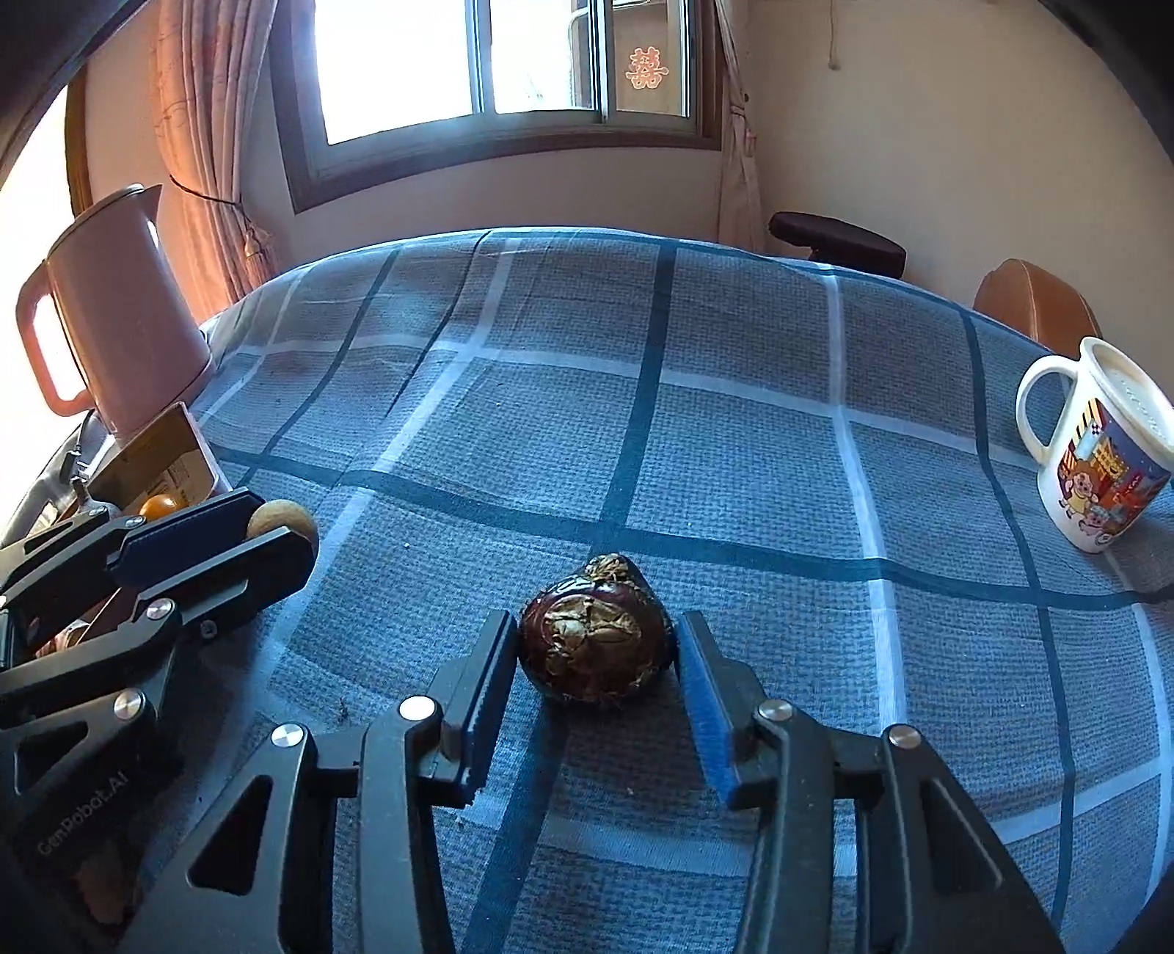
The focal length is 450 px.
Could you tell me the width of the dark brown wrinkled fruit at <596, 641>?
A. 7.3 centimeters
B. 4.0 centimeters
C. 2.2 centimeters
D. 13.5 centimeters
B
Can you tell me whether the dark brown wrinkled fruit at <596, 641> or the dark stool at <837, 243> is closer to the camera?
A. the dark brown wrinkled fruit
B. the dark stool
A
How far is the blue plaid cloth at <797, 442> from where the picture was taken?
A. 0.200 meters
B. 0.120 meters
A
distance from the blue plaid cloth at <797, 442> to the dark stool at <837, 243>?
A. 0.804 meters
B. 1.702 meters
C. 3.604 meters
B
